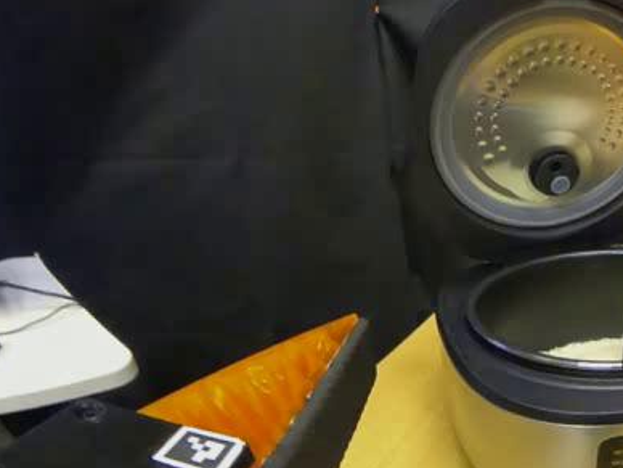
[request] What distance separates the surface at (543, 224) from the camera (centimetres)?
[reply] Depth: 37.9 centimetres.
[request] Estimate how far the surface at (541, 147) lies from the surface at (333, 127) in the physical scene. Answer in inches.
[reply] ~24.3 inches
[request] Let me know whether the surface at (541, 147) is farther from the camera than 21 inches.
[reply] No.
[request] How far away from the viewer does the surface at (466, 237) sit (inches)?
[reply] I'd estimate 15.3 inches.
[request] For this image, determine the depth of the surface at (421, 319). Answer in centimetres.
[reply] Looks like 107.7 centimetres.
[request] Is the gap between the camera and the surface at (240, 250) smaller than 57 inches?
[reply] Yes.
